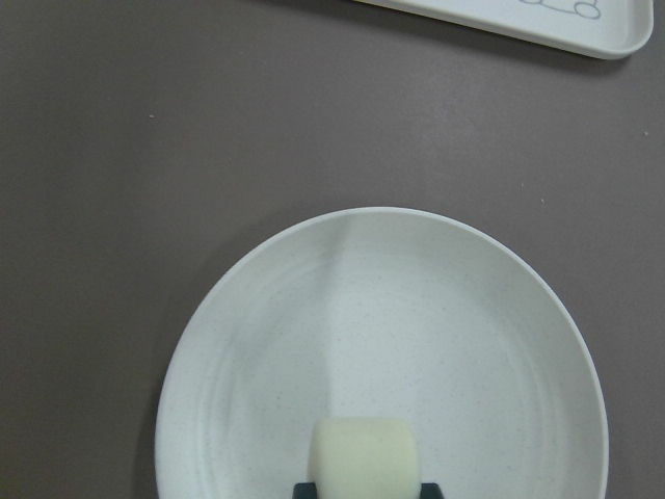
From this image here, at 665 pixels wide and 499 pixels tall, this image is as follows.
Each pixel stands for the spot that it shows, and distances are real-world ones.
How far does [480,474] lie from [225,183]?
195 millimetres

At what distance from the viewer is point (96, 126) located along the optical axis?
259mm

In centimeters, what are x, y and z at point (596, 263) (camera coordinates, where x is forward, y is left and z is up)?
(27.5, -15.0, -0.6)

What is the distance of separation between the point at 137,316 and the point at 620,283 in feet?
0.857

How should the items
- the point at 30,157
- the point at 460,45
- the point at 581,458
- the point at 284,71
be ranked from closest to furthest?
the point at 581,458
the point at 30,157
the point at 284,71
the point at 460,45

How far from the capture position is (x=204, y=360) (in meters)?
0.219

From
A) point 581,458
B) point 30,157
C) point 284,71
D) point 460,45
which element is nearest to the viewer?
point 581,458

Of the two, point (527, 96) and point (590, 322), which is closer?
point (590, 322)

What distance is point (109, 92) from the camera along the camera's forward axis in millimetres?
265

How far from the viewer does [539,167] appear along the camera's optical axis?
0.939 ft

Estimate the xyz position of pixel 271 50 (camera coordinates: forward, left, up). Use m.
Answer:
(0.285, 0.036, 0.119)

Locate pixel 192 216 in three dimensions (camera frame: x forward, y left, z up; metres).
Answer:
(0.252, 0.073, 0.019)

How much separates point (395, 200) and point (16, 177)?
0.198m

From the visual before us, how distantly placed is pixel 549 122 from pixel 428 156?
0.271ft

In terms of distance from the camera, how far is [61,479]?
21.4 centimetres

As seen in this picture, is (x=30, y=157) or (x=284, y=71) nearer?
(x=30, y=157)

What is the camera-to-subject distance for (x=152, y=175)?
0.838ft

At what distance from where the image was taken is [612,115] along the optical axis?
0.303 meters

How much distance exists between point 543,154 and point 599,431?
6.14 inches

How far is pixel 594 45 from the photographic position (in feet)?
0.990

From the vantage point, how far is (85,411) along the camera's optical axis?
0.729ft

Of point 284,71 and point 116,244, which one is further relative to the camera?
point 284,71

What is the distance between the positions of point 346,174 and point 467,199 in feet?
0.230
